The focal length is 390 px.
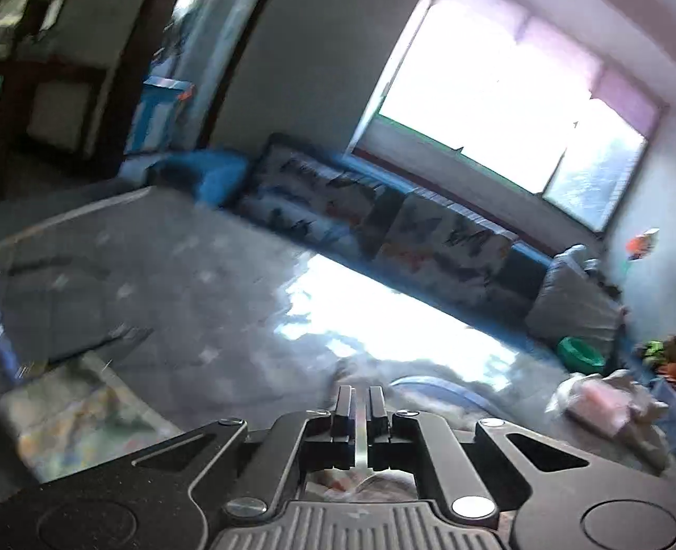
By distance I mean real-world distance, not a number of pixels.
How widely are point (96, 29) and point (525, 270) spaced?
316.7cm

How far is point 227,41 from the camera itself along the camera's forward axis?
11.103ft

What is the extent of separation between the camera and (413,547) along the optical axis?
0.155ft

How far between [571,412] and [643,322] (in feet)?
6.786

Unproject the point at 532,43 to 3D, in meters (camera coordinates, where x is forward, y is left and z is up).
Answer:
(2.279, -1.424, 1.777)

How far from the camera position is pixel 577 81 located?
230.7cm

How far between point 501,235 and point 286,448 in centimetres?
200.9

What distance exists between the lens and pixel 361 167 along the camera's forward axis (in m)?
1.963

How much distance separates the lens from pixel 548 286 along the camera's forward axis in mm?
1918

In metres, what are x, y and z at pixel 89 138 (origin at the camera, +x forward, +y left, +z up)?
(2.145, 1.702, 0.956)

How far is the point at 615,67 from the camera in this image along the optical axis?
85.54 inches

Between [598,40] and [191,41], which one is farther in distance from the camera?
[191,41]

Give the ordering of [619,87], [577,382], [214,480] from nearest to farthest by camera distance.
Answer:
[214,480] → [577,382] → [619,87]

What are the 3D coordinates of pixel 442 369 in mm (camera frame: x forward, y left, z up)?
(520, -146, -132)

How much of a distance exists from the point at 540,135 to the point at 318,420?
306.8 cm

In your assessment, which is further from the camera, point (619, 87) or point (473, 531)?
point (619, 87)

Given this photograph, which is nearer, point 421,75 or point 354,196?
point 354,196

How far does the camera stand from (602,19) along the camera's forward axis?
1.784 m

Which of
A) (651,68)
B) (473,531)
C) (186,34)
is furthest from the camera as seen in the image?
(186,34)

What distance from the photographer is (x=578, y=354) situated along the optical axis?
164.0cm

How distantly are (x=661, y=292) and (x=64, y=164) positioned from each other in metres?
4.123

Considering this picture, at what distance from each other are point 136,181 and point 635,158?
3.884 metres

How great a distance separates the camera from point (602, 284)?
2.002m
